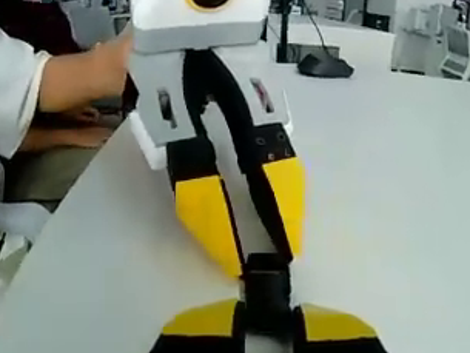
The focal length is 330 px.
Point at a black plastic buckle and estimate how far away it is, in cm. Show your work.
Pixel: (265, 278)
Edge pixels: (244, 297), (291, 296)
Size in pixels = sqrt((291 - 244)^2 + (297 - 296)^2) = 47 px
Physical size ≈ 2.0 cm
Distance from the camera = focal length * physical size / size in pixels = 330 * 2.0 / 47 = 14.0 cm
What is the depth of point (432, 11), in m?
3.567
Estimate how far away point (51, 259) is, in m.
0.141
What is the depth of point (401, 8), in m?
4.131
